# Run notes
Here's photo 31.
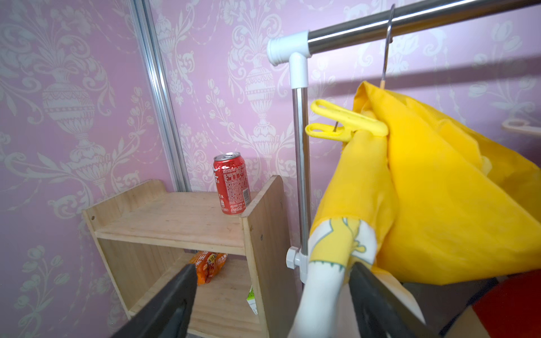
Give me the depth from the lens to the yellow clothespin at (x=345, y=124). approx. 149 mm
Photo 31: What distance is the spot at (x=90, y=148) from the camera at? approx. 437 mm
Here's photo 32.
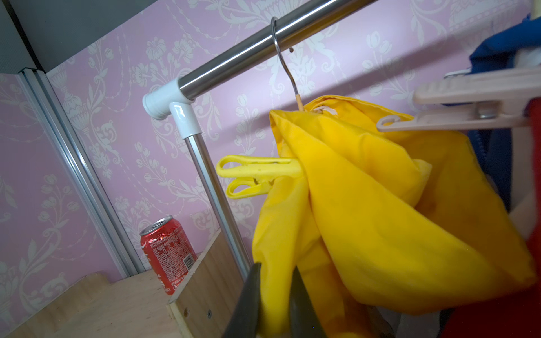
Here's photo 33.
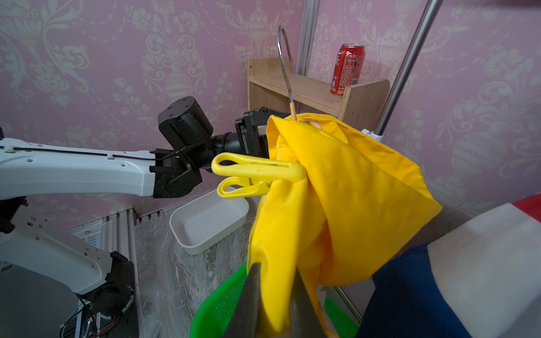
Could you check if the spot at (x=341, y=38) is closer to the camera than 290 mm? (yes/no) no
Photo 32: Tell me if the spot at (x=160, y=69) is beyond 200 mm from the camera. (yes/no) yes
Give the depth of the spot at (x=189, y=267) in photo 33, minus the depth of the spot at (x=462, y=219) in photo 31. 447 mm
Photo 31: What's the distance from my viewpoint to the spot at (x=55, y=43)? approx. 382 mm
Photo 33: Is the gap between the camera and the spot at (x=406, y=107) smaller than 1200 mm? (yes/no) yes
